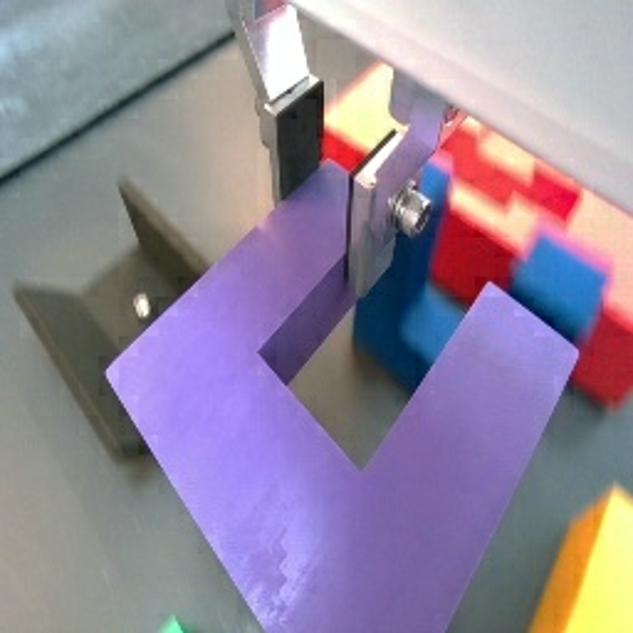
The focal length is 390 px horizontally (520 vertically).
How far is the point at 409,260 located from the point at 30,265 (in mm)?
284

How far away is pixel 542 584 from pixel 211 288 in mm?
195

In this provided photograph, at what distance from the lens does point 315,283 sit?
4.97 inches

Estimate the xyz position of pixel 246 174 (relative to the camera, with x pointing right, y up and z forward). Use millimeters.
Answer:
(-56, 93, 339)

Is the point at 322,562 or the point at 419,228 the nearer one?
the point at 322,562

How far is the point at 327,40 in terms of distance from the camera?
0.444m

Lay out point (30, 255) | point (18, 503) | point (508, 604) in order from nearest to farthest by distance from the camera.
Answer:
point (508, 604), point (18, 503), point (30, 255)

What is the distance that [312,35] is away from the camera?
452 mm

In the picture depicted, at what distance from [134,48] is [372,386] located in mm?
356

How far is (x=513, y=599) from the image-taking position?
0.188 metres

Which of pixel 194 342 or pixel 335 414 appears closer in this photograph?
pixel 194 342

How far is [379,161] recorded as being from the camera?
110mm

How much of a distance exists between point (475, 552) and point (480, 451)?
0.019m

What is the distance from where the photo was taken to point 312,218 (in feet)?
0.458

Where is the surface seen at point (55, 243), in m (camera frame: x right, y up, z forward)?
(-0.202, 0.043, 0.304)

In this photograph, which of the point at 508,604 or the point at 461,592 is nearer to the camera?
the point at 461,592

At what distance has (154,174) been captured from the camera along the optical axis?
0.340m

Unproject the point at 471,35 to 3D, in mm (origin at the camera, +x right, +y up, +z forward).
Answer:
(26, 33, 60)

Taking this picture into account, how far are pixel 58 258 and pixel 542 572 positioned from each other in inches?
13.97

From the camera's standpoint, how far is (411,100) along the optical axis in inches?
4.22

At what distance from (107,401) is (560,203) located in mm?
293

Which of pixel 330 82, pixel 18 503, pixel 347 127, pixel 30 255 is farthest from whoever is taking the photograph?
pixel 330 82

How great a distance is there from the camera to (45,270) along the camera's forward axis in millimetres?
291
